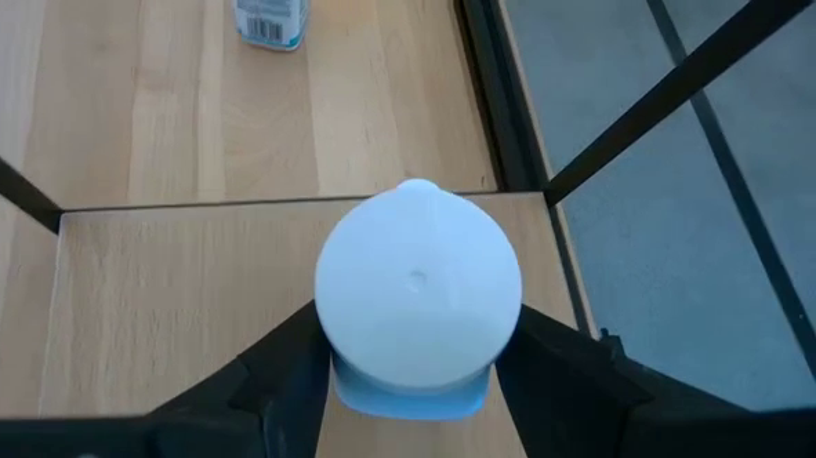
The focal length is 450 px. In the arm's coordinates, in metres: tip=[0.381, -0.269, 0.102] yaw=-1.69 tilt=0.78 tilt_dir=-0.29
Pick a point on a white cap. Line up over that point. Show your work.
White cap: pixel (419, 273)
Where the gripper would land: (416, 321)
Gap right in the picture ≈ -0.006 m
Gap up in the picture ≈ 0.002 m
Picture right, in the arm's axes = (cos(yaw), sin(yaw)) = (cos(-1.69), sin(-1.69)) = (-0.119, -0.993)
Picture up, in the arm's axes = (-sin(yaw), cos(yaw)) = (0.993, -0.119)
Move = gap right × picture right + gap up × picture up = -0.006 × (-0.119, -0.993) + 0.002 × (0.993, -0.119) = (0.003, 0.006) m
Target = tip + move = (0.381, -0.269) + (0.003, 0.006) = (0.384, -0.263) m
Length of the move = √(0.003² + 0.006²) = 0.007 m
Lined up before moving (within 0.02 m)? 0.007 < 0.02, so yes
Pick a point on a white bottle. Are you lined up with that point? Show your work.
White bottle: pixel (274, 36)
Where the gripper would land: (416, 321)
Gap right in the picture ≈ -0.054 m
Gap up in the picture ≈ 0.182 m
Picture right, in the arm's axes = (cos(yaw), sin(yaw)) = (cos(-1.69), sin(-1.69)) = (-0.119, -0.993)
Picture up, in the arm's axes = (-sin(yaw), cos(yaw)) = (0.993, -0.119)
Move = gap right × picture right + gap up × picture up = -0.054 × (-0.119, -0.993) + 0.182 × (0.993, -0.119) = (0.187, 0.032) m
Target = tip + move = (0.381, -0.269) + (0.187, 0.032) = (0.568, -0.237) m
Length of the move = √(0.187² + 0.032²) = 0.190 m
Lined up (within 0.02 m)? 0.190 ≥ 0.02, so no
